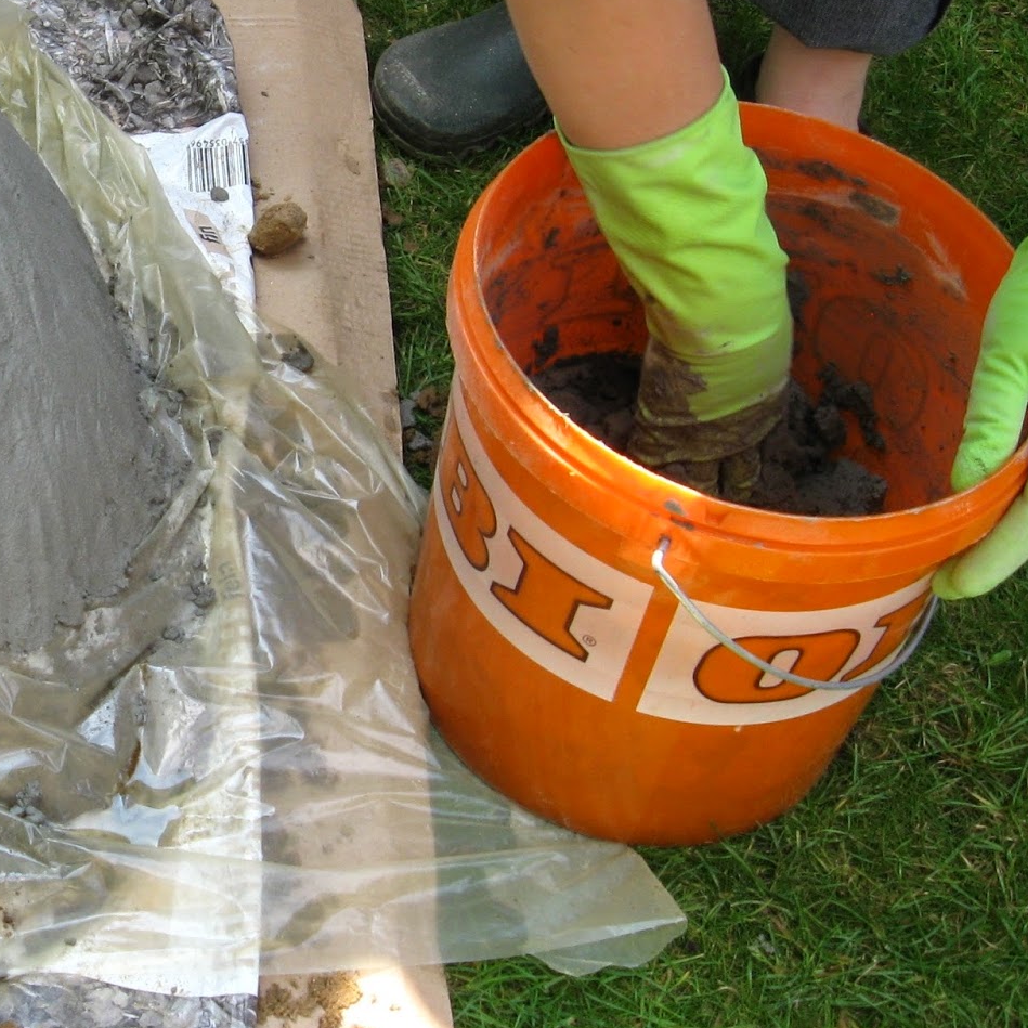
Prompt: what length is the bucket rim located at [671, 493]
[centimeters]
Response: 26.3

Prompt: Find the true width of the dark rubber boot located at [455, 87]. [centimeters]
Response: 10.3

Prompt: Between the green rubber glove located at [700, 295] and the dark rubber boot located at [455, 87], which is nearer the lens?
Response: green rubber glove

Prompt: How far from the camera would you say the bucket rim located at [671, 493] is? [centimeters]
Response: 97.7

